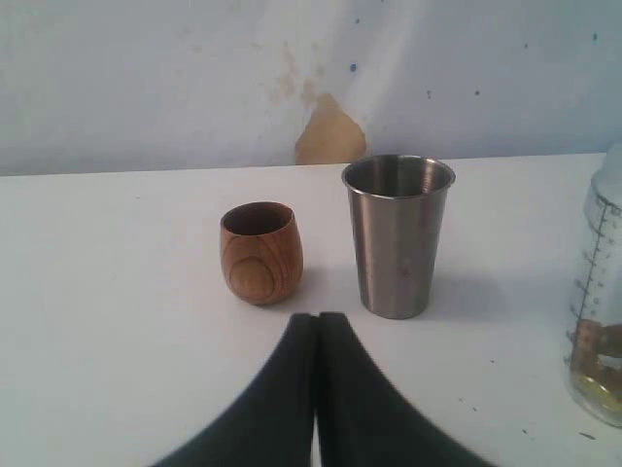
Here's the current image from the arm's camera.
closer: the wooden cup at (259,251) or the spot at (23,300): The wooden cup at (259,251).
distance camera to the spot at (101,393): 34 centimeters.
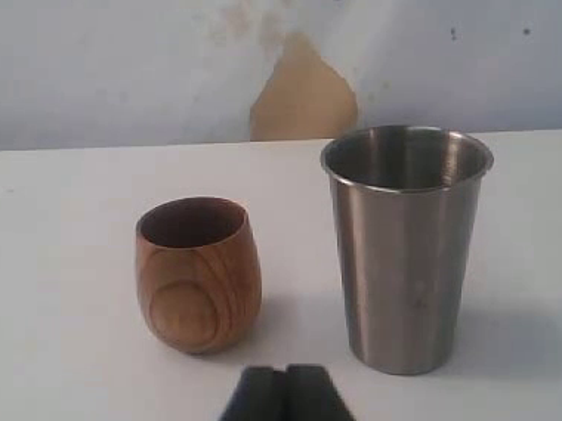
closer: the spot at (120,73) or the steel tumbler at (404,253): The steel tumbler at (404,253).
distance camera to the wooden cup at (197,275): 38 centimeters.
